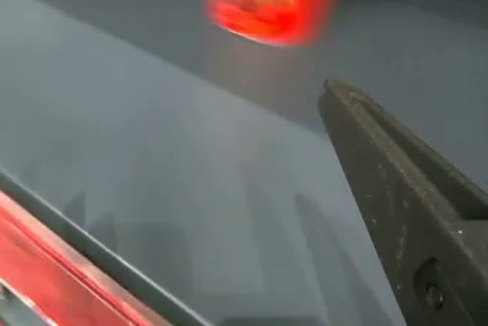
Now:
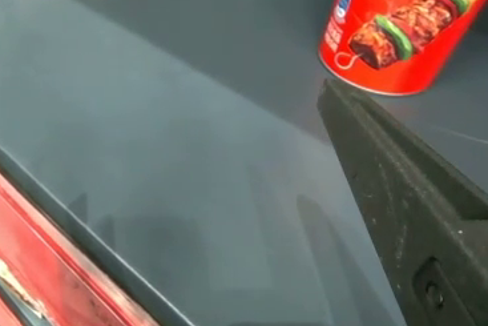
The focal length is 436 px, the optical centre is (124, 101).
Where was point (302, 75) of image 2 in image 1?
[205, 33]
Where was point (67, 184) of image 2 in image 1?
out of view
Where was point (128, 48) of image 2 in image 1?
[47, 20]
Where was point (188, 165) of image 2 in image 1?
[97, 114]
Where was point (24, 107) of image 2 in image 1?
out of view
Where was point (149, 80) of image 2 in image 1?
[66, 46]
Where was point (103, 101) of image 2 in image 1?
[22, 66]
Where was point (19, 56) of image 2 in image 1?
out of view
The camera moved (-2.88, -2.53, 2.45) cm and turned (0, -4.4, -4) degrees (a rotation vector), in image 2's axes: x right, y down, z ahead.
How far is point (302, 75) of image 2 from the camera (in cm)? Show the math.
In image 1: (205, 33)
Lens distortion: small
Without the rotation = (205, 33) rotated by (0, 4.4, 4) degrees = (245, 39)
Disparity in x = 245 - 302 = -57 px
Pixels from centre = 245 - 124 = 121 px
Depth = (focal length * move right - pixels from centre * move ahead) / disparity = (436 * (-2.88) - 121 * 2.45) / (-57) = (-1255.68 - 296.45) / (-57) = -1552.13 / (-57) = 27.2 cm
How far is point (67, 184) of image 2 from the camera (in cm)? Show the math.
In image 1: out of view, so can't triangulate
Estimated depth: about 20.8 cm
